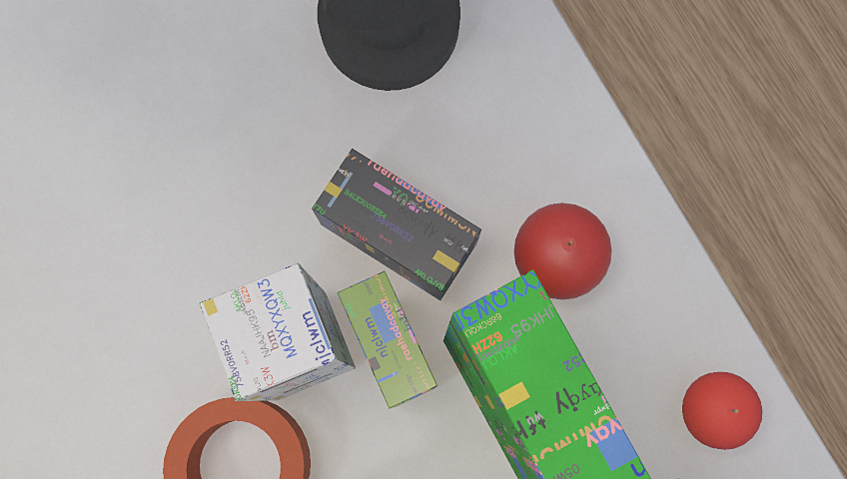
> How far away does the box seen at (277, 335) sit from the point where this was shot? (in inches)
26.0 inches
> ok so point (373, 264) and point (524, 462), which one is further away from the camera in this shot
point (373, 264)
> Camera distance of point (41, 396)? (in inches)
33.2 inches
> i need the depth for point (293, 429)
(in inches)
31.2 inches
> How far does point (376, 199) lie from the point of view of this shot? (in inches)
31.2 inches
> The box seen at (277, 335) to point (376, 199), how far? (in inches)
6.9 inches
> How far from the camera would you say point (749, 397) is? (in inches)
31.1 inches
